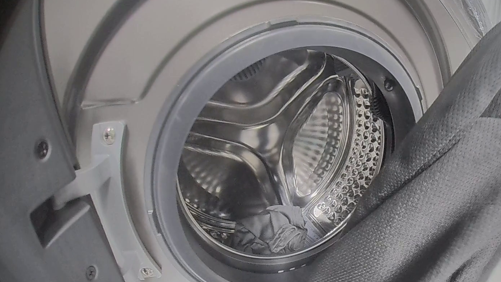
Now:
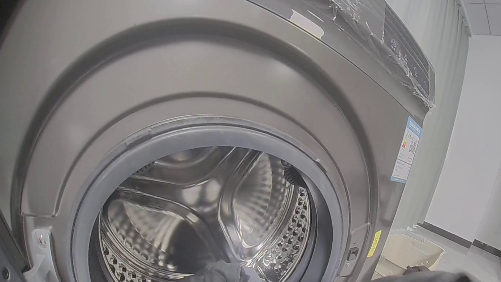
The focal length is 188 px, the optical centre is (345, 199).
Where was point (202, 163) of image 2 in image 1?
[266, 106]
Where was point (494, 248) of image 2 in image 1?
out of view
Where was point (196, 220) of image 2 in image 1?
[257, 163]
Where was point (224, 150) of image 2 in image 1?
[288, 93]
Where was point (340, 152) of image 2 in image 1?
[429, 85]
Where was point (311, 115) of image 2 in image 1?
[414, 45]
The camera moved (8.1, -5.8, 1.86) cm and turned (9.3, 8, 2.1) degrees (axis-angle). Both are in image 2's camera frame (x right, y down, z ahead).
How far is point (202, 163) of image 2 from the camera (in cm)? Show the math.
Same point in image 1: (266, 106)
Lens distortion: too large to triangulate
Depth ~ 34.7 cm
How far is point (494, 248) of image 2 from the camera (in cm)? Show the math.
Same point in image 1: out of view, so can't triangulate
Depth ~ 191.8 cm
